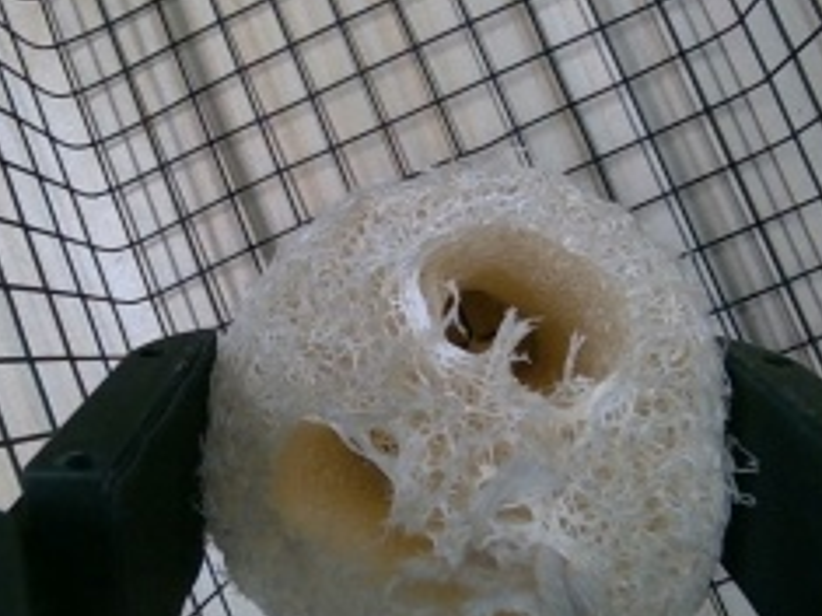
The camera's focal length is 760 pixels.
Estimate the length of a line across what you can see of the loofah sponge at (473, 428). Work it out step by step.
Physical span ≈ 5.4 cm
Edges: (213, 379), (729, 477)
Apparent span = √((729 - 213)² + (477 - 379)²) = 525 px
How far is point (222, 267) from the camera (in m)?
0.17
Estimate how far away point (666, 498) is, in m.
0.07
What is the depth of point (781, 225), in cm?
15.9
